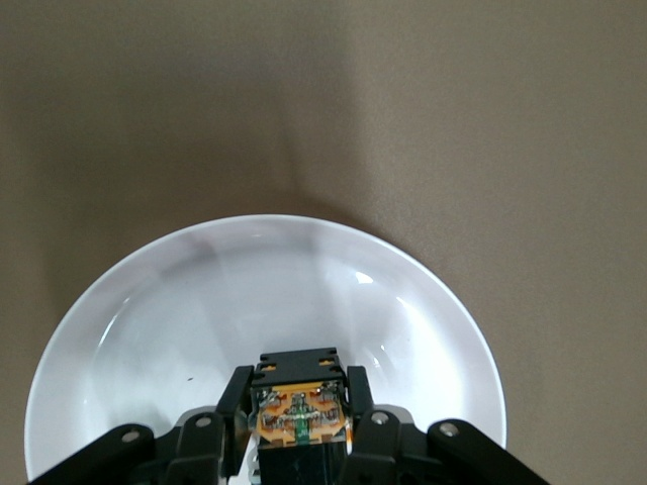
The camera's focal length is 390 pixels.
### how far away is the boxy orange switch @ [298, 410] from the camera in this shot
around 5.3 in

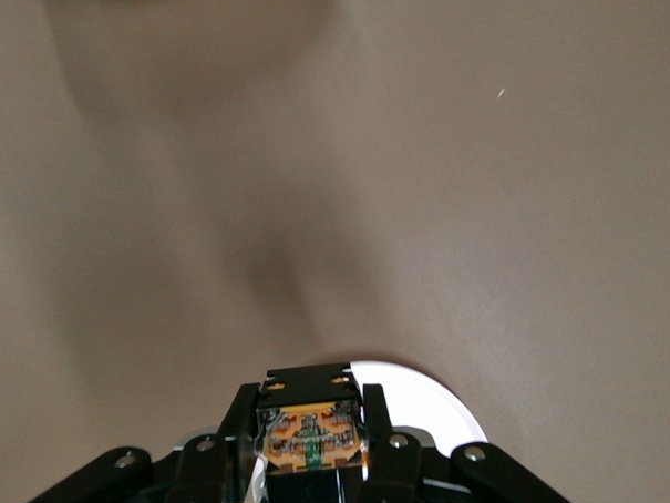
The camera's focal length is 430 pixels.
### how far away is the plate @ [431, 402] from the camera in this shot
around 12.7 in

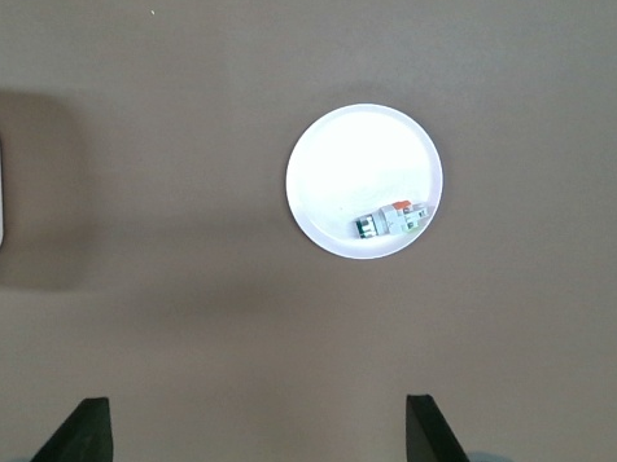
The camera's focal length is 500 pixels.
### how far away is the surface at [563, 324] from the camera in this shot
around 25.1 in

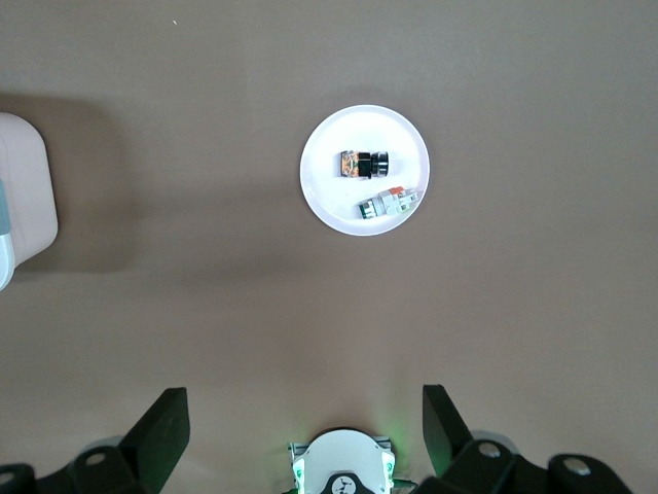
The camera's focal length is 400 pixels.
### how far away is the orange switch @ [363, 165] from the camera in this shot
around 21.3 in

